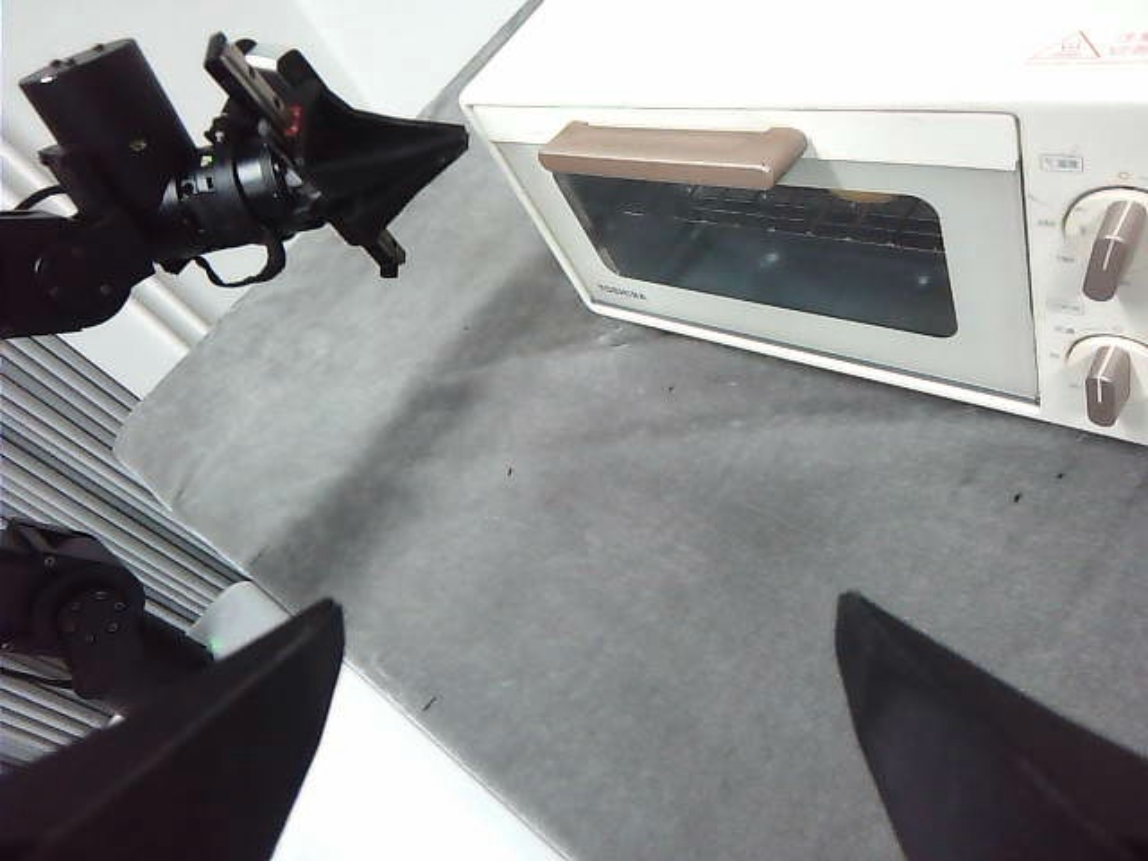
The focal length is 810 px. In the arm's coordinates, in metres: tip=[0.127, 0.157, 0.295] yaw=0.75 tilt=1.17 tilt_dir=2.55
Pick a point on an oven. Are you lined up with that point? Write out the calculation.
Oven: pixel (772, 72)
Going straight down, the gripper lands: below the picture
Gap right in the picture ≈ 0.049 m
Gap up in the picture ≈ 0.268 m
Picture right, in the arm's axes = (cos(yaw), sin(yaw)) = (cos(0.75), sin(0.75)) = (0.732, 0.682)
Picture up, in the arm's axes = (-sin(yaw), cos(yaw)) = (-0.682, 0.732)
Move = gap right × picture right + gap up × picture up = 0.049 × (0.732, 0.682) + 0.268 × (-0.682, 0.732) = (-0.147, 0.230) m
Target = tip + move = (0.127, 0.157) + (-0.147, 0.230) = (-0.020, 0.387) m
Length of the move = √((-0.147)² + 0.230²) = 0.273 m
Lined up (within 0.02 m)? 0.273 ≥ 0.02, so no
